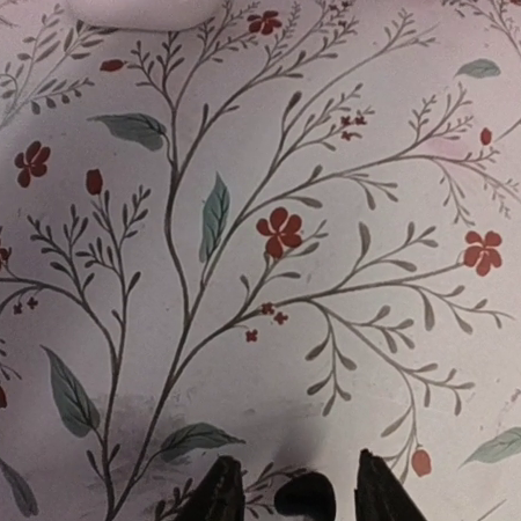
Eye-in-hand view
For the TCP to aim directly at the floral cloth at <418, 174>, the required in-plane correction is 4.2 cm to the right and 6.1 cm up.
